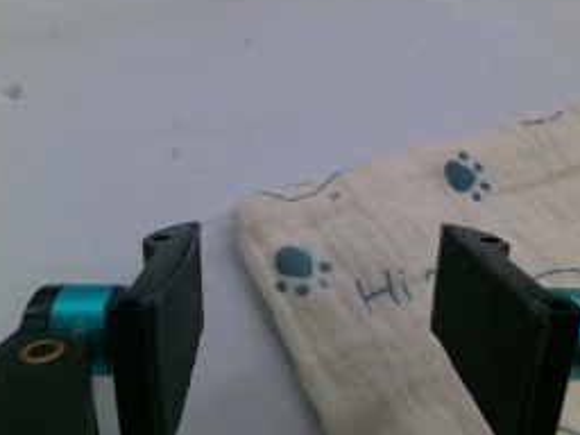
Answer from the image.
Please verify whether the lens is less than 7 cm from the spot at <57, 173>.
no
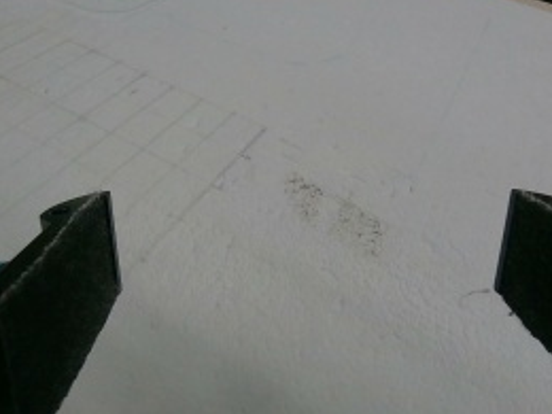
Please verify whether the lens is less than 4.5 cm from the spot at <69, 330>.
no
